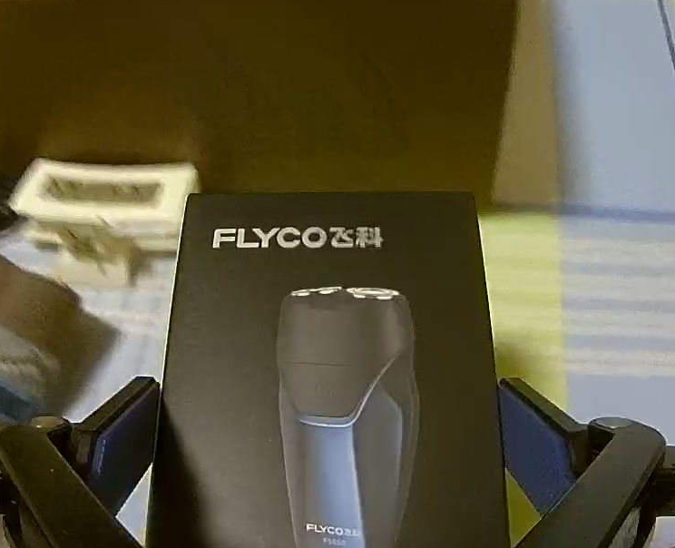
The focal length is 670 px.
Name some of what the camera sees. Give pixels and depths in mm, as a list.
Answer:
- black FLYCO shaver box [330, 370]: 137 mm
- checked tablecloth [648, 143]: 306 mm

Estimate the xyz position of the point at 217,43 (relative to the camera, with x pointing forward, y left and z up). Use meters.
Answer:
(0.226, 0.042, 0.081)

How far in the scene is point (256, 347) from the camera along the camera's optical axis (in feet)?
0.462

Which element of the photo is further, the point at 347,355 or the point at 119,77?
the point at 119,77

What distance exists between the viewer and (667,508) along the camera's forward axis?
0.083m

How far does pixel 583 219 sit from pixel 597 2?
0.553ft

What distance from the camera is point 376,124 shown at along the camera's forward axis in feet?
0.827

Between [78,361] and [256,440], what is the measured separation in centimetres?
16.6

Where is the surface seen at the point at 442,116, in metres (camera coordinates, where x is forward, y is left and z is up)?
(0.244, -0.039, 0.058)

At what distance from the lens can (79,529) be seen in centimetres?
6.8

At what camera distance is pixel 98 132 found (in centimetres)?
27.9

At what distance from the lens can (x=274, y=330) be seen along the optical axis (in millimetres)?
142

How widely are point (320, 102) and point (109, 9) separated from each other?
85 mm

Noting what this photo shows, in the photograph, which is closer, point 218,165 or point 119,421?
point 119,421

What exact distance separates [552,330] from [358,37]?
0.136 meters

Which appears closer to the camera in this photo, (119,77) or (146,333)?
(119,77)

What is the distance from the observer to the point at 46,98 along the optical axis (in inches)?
10.33

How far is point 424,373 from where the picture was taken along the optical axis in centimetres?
13.7
